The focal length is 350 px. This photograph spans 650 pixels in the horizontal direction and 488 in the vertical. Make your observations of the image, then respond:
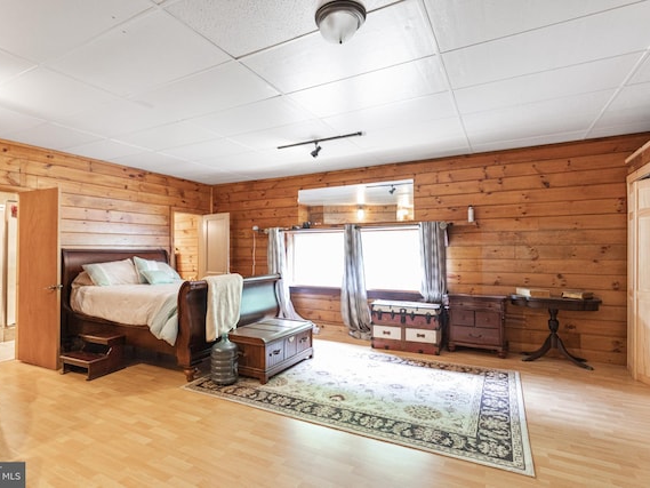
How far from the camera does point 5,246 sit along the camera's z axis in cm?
527

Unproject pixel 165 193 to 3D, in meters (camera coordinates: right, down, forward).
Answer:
(-2.62, -0.82, 5.66)

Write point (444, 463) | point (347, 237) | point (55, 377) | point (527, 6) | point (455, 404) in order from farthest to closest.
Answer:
point (347, 237) > point (55, 377) > point (455, 404) > point (444, 463) > point (527, 6)

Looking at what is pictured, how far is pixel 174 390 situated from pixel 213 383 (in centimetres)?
35

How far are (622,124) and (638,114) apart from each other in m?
0.25

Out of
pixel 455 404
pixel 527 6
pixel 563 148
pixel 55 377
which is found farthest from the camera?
pixel 563 148

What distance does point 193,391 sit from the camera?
124 inches

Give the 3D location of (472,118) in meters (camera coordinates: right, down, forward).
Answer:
(1.39, -1.19, 3.40)

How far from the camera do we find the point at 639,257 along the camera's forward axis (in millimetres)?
3623

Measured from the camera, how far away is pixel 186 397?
304cm

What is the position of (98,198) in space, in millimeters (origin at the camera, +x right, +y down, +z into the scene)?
(-3099, -626, 4708)

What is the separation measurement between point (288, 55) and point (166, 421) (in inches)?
107

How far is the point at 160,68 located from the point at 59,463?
2.57m

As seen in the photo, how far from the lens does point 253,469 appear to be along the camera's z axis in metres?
2.05

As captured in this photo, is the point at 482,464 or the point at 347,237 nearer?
the point at 482,464

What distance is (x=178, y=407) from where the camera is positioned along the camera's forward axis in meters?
2.83

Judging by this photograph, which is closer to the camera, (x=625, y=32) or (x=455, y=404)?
(x=625, y=32)

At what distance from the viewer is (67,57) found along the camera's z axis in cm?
217

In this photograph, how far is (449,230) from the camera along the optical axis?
15.7 ft

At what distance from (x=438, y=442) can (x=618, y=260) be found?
10.4 ft

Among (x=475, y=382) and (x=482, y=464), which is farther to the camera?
(x=475, y=382)

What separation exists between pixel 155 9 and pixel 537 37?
83.2 inches

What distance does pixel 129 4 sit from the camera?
1716mm
